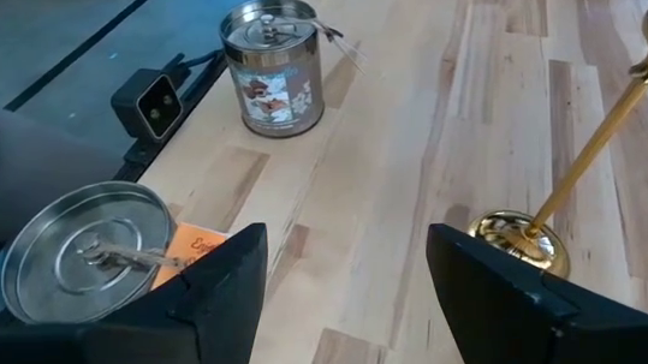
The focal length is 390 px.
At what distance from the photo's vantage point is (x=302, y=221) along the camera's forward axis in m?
0.288

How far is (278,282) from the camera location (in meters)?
0.261

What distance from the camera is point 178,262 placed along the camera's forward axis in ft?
0.574

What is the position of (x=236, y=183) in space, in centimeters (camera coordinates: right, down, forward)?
(-7.1, 0.1, 31.3)

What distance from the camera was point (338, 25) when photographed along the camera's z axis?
447mm

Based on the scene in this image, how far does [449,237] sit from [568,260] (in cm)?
21.2

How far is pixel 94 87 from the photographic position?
1732 millimetres

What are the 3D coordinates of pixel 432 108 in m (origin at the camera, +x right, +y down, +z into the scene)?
(0.099, -0.067, 0.356)

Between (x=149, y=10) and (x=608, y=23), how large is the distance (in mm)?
2292

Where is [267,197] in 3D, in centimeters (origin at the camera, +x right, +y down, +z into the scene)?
(-4.4, 1.2, 30.3)

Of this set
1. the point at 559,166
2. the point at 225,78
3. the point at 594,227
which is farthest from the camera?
the point at 225,78

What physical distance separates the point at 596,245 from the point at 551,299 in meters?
0.252

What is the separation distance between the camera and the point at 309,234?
28.2 centimetres

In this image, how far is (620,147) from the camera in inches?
12.55

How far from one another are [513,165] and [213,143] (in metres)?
0.253

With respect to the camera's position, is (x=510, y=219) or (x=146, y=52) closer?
(x=510, y=219)

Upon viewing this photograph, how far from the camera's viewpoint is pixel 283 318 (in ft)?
0.808

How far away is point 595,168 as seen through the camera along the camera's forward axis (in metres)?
0.307

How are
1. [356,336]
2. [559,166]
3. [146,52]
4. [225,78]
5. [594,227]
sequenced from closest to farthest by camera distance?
[356,336] → [594,227] → [559,166] → [225,78] → [146,52]

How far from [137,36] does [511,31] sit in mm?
2038

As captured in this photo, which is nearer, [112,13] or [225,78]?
[225,78]

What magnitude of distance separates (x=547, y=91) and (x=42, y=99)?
2.013 meters

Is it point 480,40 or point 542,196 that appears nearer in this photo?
point 542,196
